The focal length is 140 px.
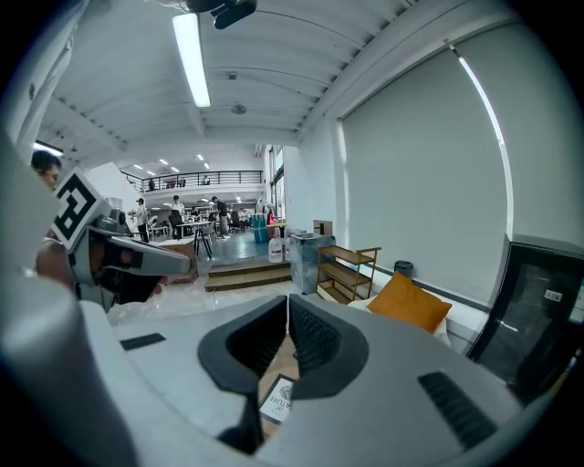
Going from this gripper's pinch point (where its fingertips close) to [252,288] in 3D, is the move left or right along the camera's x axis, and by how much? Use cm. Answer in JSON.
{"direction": "left", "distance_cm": 56.5}

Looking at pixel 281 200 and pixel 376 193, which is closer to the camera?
pixel 376 193

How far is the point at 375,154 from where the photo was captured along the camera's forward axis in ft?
4.199

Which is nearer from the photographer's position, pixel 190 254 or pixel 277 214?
pixel 190 254

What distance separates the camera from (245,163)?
4.803 meters

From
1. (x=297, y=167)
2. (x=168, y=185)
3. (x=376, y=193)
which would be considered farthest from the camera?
(x=168, y=185)

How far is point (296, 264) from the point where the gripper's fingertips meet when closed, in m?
1.879

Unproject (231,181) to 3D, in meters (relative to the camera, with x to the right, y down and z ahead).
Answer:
(-2.195, -1.716, 4.804)

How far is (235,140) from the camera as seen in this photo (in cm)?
219.4

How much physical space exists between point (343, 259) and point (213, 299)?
69.54 inches

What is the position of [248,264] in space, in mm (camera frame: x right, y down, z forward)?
(-767, 681, 2461)

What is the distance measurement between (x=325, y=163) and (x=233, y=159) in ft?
13.478

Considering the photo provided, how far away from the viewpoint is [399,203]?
1.115 metres

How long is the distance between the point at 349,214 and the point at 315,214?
25.39 inches

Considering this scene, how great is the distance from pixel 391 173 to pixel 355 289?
3.882 ft

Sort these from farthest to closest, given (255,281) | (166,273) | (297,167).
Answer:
(297,167) > (255,281) > (166,273)

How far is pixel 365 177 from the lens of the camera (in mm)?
1473

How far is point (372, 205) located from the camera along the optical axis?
56.19 inches

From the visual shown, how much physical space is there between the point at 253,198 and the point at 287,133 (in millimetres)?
3063

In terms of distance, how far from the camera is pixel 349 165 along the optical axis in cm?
168.7

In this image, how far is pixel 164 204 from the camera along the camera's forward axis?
4195 millimetres

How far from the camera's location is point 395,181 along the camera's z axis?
3.653 feet

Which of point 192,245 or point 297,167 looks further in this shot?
point 297,167

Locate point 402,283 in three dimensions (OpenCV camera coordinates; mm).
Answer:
(871, 429, 841)

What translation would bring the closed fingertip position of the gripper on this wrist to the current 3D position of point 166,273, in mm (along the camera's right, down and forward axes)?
(-137, 0, 18)

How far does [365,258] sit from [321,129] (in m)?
1.961

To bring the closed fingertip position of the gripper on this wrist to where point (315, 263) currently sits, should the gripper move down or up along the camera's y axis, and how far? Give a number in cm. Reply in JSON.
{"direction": "down", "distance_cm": 40.8}
